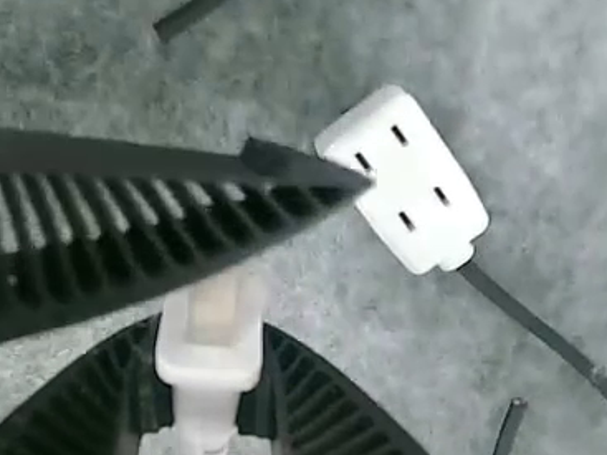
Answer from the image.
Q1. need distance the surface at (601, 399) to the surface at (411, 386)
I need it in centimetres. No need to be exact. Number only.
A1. 7

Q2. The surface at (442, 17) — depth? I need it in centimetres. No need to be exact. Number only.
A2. 21

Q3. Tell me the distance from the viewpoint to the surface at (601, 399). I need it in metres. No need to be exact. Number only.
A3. 0.26

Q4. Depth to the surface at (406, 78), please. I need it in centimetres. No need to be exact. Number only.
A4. 22

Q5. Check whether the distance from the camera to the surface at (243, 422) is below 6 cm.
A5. nope

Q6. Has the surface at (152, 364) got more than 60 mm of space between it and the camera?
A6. yep

